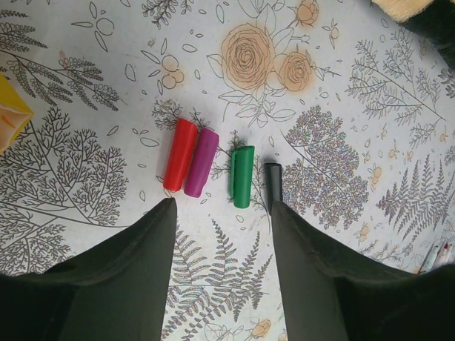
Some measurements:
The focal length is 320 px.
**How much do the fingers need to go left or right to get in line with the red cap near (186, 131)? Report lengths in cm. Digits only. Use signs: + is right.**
-2.3

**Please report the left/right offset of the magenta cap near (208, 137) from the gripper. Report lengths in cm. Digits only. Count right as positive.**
-1.1

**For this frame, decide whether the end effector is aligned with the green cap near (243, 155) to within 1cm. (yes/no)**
No.

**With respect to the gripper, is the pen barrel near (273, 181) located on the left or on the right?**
right

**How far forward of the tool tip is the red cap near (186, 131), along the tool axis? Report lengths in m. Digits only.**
0.049

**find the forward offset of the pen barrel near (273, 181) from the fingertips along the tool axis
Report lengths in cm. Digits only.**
5.4

